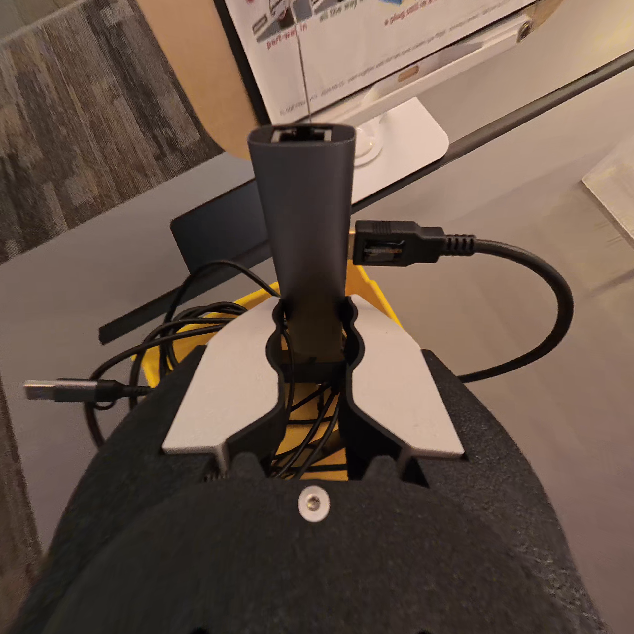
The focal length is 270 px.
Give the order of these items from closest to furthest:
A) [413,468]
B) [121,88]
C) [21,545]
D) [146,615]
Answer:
[146,615] < [413,468] < [21,545] < [121,88]

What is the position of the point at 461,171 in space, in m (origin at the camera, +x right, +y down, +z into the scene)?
(0.190, -0.191, 0.350)

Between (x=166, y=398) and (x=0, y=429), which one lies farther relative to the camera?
(x=0, y=429)

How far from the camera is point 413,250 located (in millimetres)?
106

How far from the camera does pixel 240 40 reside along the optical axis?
0.17m

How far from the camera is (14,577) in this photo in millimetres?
958

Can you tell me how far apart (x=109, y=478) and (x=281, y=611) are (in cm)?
4.3

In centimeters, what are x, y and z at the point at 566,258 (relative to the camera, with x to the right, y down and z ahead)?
(29.6, -7.0, 31.6)

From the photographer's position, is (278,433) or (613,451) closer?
(278,433)

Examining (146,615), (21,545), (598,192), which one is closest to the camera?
(146,615)

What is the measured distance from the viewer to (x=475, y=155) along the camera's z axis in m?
0.35

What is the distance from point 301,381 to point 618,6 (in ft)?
2.28

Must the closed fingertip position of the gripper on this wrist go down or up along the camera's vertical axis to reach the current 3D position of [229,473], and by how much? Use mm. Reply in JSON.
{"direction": "down", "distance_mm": 42}

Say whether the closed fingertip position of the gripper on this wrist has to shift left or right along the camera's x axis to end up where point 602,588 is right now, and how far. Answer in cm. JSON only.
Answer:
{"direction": "right", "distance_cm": 26.7}

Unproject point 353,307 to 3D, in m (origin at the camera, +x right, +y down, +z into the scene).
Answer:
(0.016, -0.004, 0.116)

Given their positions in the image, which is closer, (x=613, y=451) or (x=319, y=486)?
(x=319, y=486)

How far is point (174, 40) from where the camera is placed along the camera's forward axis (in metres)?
0.16

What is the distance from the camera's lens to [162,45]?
0.517 ft

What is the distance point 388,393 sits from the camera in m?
0.08

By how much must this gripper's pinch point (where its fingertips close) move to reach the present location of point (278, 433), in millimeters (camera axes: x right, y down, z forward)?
(-10, 41, -71)

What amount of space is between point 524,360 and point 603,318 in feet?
0.74

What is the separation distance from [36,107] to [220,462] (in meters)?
2.33

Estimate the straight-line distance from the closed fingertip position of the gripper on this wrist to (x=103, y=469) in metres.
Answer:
0.11

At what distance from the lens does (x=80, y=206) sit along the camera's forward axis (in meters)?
1.27

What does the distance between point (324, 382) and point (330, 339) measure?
5.44 inches

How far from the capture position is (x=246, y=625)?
0.04m

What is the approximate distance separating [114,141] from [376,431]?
6.153ft
